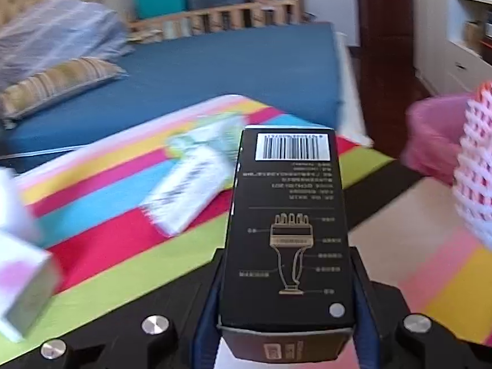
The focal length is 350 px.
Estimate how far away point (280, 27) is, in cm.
213.3
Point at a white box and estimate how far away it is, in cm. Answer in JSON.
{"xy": [1, 276], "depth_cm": 18.1}
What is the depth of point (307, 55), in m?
1.359
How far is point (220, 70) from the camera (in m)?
1.253
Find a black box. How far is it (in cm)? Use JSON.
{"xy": [287, 302], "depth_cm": 9.1}
